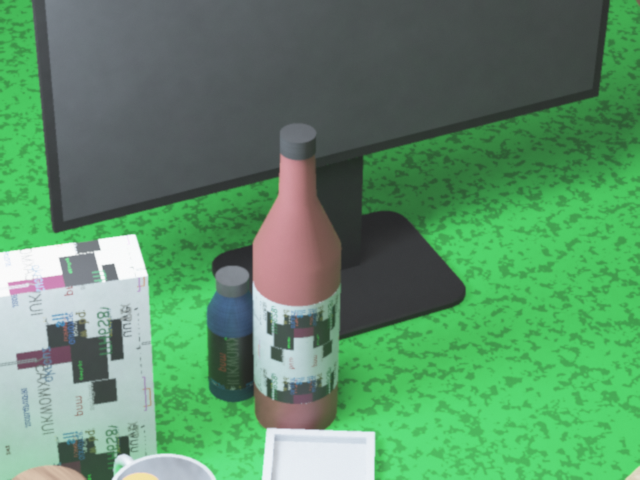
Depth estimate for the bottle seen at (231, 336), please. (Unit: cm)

I'd estimate 164 cm.

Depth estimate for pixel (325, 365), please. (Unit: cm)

I'd estimate 161 cm.

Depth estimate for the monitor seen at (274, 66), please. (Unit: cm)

I'd estimate 165 cm.

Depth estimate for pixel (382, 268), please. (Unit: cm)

I'd estimate 184 cm.

